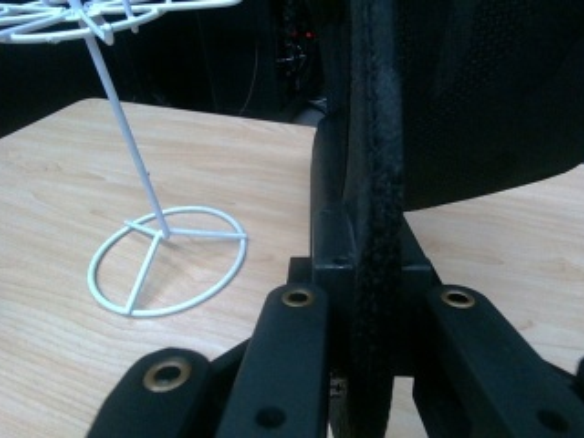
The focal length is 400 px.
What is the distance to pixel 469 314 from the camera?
0.067 m

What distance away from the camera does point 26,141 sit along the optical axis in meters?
0.578

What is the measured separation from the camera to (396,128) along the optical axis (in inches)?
2.37

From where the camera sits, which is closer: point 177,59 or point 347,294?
point 347,294

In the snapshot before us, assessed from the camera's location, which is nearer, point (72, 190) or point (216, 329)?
point (216, 329)

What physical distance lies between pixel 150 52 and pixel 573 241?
163.6 cm

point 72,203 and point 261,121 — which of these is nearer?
point 72,203

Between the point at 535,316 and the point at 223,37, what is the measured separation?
1591 mm

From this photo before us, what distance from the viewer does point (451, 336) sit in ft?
0.205

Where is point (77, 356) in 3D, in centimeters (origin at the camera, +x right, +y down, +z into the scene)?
(-15.2, 9.8, 29.0)

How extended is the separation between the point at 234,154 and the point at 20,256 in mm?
248

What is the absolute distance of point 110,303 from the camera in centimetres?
32.2

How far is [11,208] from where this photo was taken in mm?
445

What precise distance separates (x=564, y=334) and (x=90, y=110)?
27.14 inches

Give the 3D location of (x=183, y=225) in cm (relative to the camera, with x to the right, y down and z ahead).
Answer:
(-10.7, 0.6, 40.0)

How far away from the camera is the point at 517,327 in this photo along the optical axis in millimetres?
277

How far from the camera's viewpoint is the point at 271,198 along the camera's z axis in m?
0.425

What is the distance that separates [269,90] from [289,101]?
0.600 ft

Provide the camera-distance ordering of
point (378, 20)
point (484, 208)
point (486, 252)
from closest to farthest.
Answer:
point (378, 20), point (486, 252), point (484, 208)

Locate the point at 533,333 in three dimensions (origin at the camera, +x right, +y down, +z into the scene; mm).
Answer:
(172, 81, 272)

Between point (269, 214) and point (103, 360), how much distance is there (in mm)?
191

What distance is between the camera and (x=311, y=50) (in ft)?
6.480

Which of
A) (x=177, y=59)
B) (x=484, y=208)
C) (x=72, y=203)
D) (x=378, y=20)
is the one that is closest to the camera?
(x=378, y=20)
